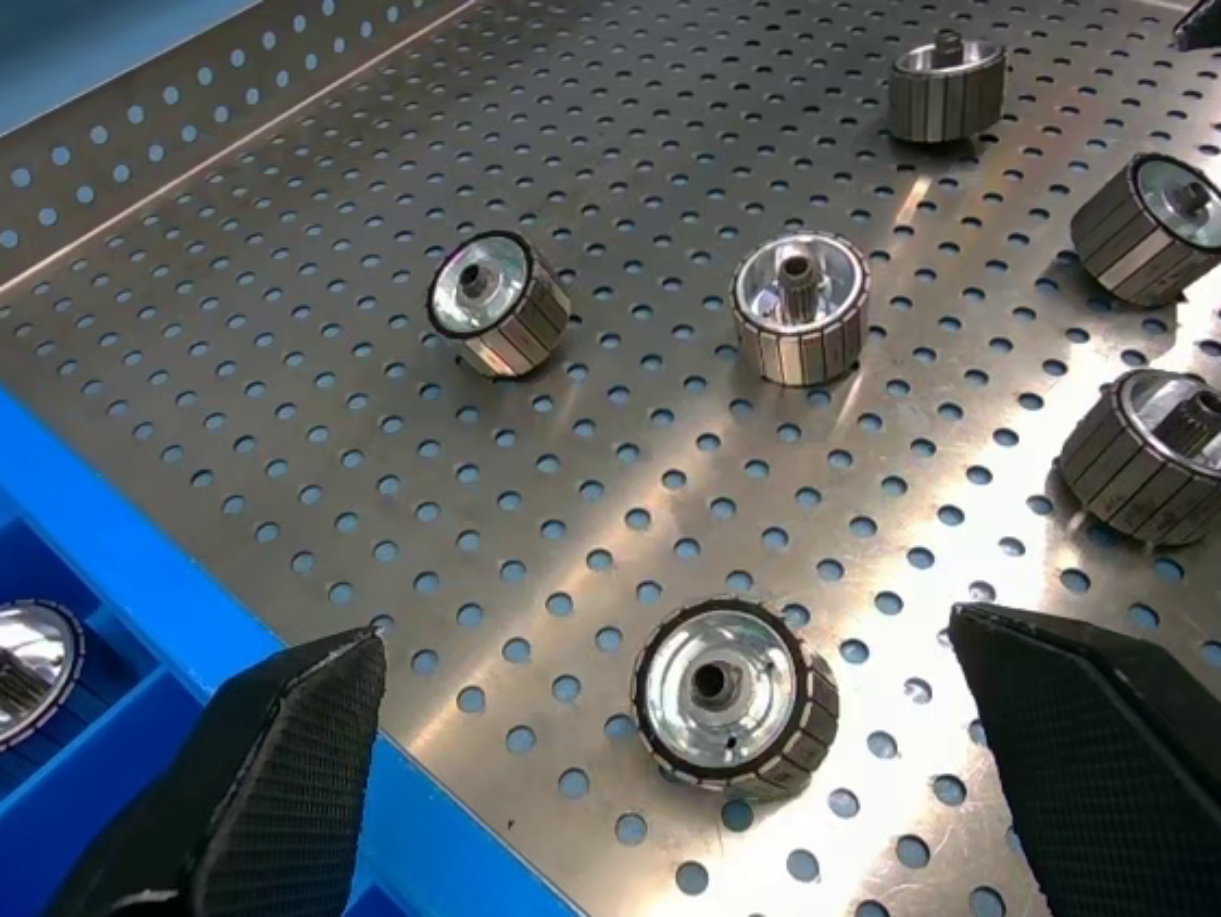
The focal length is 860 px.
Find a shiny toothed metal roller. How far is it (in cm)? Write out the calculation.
Position in the image: (948, 81)
Edge pixels: (889, 86), (1004, 86)
Span in pixels = 1004 − 889 = 115 px
True span ≈ 4.1 cm
Distance = focal length × true span / span in pixels = 860 × 4.1 / 115 = 30.7 cm
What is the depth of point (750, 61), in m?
0.386
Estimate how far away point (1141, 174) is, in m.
0.254
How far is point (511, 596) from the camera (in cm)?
24.4
